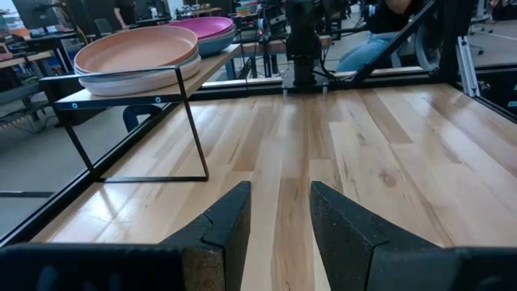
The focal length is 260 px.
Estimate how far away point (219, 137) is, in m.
0.55
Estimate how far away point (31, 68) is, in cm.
333.4
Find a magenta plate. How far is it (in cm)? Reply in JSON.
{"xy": [207, 27], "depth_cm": 60.8}
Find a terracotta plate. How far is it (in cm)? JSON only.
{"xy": [153, 47], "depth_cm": 44.4}
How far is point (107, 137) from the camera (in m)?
2.76
